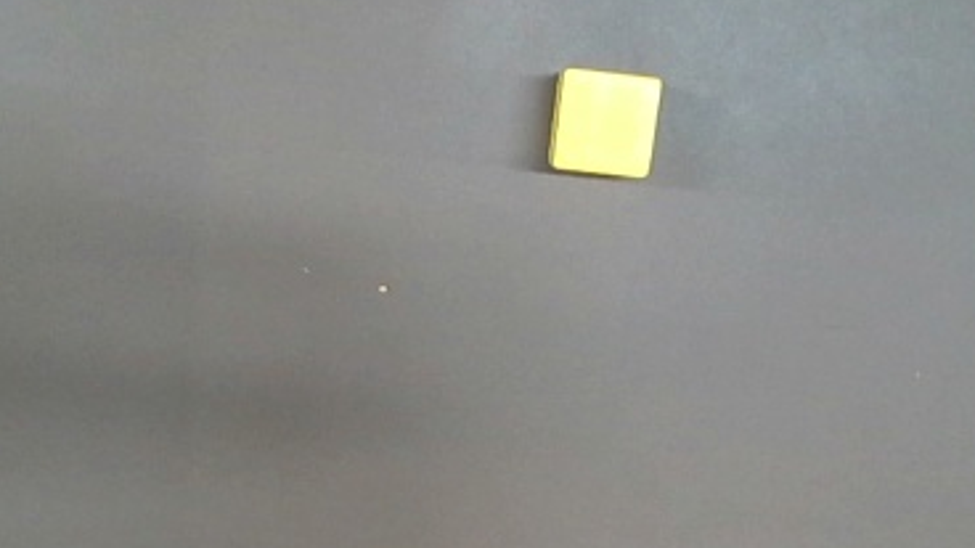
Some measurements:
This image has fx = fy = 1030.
Grasp planning: width of the block? Use millimetres. No need to be exact. Spell it out. Fifty-three millimetres
Report the depth value at the block. Use millimetres. No need to be exact. Spell it out. Five hundred fifteen millimetres
